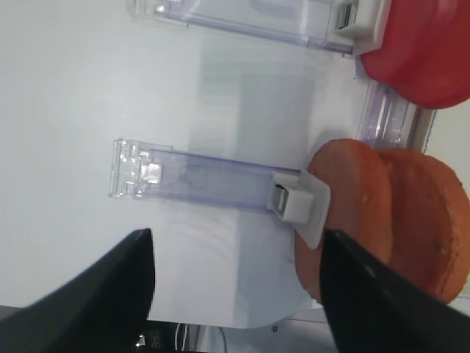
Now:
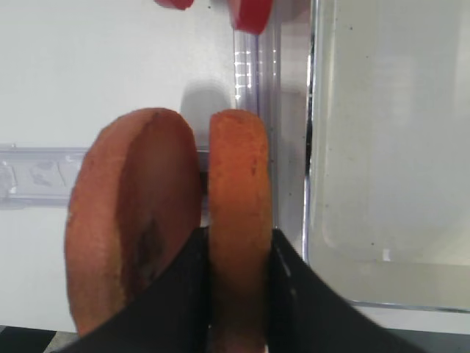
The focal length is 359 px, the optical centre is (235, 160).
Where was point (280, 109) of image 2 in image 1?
hidden
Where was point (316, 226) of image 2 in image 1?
hidden
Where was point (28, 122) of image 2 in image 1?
[192, 131]
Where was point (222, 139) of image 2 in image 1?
[427, 167]
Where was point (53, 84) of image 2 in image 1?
[224, 107]
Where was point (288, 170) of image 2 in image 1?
hidden
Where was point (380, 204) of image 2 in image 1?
hidden
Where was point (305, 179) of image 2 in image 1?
hidden
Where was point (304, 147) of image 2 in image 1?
hidden
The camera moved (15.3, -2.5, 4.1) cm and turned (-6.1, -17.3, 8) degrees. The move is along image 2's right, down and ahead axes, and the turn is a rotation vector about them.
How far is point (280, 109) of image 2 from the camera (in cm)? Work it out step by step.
In image 1: hidden, so can't triangulate
Depth by eye: about 17.4 cm
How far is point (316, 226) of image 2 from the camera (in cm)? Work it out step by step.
In image 1: hidden, so can't triangulate
Depth by eye: about 19.1 cm
